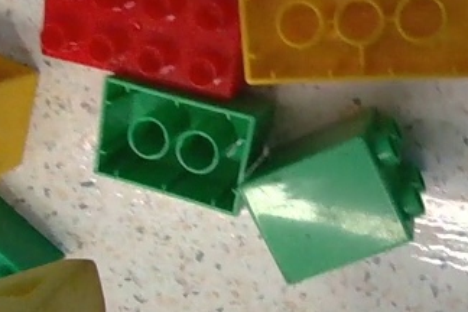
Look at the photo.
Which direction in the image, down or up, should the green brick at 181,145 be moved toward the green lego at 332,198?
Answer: down
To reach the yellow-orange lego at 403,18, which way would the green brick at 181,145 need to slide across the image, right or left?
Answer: right
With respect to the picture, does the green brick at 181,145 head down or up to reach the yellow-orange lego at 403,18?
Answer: up
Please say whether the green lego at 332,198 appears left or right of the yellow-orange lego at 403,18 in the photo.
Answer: left
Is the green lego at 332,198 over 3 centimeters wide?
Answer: yep
